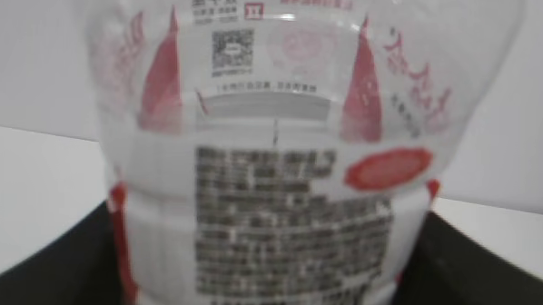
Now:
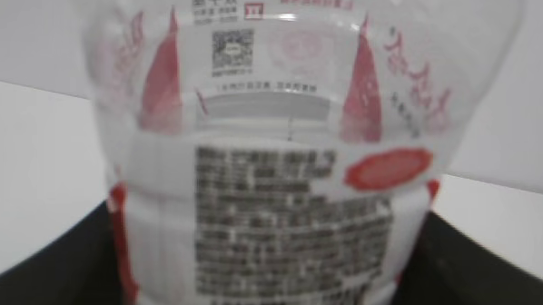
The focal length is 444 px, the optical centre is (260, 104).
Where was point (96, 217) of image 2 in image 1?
on the gripper
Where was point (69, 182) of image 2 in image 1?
[55, 225]
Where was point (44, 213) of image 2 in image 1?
hidden
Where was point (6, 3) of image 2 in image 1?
out of view
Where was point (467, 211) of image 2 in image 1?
hidden
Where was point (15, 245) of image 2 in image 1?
hidden
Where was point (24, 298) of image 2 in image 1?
on the gripper
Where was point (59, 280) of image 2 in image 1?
on the gripper
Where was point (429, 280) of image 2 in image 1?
on the gripper
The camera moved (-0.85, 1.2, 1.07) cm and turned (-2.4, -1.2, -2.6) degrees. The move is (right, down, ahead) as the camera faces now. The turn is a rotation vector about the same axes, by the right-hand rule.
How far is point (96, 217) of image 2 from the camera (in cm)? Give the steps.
In image 1: it moves with the camera, so can't triangulate
Depth by eye ≈ 9.1 cm
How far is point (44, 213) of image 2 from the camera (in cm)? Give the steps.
In image 1: hidden, so can't triangulate
Depth by eye ≈ 32.9 cm
